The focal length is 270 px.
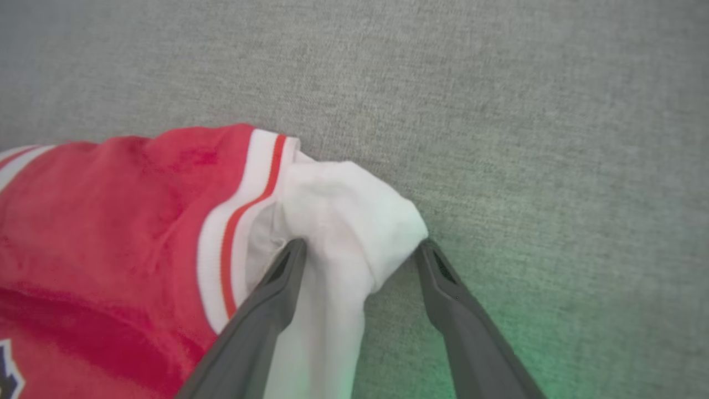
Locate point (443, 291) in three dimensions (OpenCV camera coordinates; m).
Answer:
(0.026, 0.026, 0.078)

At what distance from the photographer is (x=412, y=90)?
0.11 meters

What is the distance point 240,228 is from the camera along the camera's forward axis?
96 mm

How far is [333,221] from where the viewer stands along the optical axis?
95 mm

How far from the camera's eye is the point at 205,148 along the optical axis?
10.8cm

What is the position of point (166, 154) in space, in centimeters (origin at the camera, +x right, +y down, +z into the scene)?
(-7.5, -1.8, 10.9)

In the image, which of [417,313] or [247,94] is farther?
[247,94]

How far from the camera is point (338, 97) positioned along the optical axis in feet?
0.37

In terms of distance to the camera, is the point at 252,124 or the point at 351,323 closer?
the point at 351,323

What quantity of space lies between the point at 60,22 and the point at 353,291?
250 mm

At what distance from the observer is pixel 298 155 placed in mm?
107

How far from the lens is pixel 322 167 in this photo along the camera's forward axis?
9.9 cm

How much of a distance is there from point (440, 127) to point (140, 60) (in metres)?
0.15

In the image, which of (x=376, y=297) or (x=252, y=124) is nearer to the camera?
(x=376, y=297)

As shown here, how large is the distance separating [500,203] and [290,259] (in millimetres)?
75

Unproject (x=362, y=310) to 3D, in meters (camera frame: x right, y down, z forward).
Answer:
(0.003, 0.037, 0.092)

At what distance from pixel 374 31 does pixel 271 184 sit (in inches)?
3.15

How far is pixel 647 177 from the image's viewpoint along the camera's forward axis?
91 millimetres

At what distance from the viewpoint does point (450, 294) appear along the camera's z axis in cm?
7.7

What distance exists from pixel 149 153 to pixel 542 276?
0.15 meters

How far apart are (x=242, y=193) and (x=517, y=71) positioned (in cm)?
11.5
